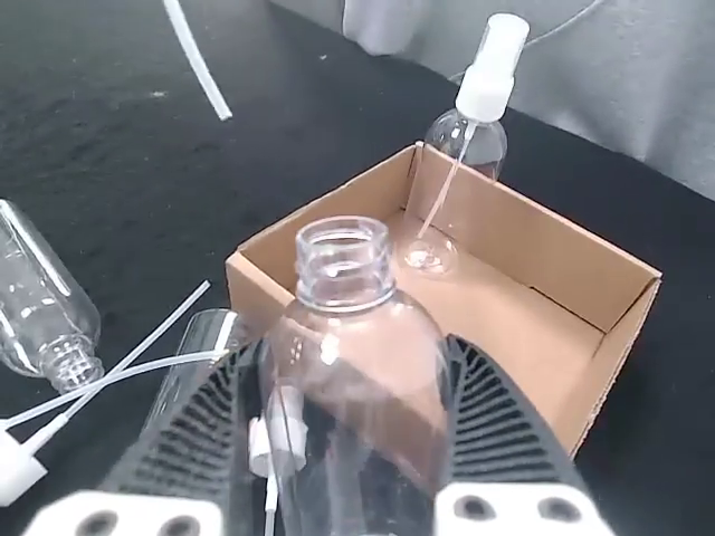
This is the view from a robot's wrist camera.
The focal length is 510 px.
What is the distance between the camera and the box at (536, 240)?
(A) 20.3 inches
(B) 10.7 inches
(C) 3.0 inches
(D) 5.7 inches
B
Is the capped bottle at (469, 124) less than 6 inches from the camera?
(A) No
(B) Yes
A
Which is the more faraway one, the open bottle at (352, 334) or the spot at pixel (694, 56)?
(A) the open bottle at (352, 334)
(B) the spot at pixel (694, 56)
B
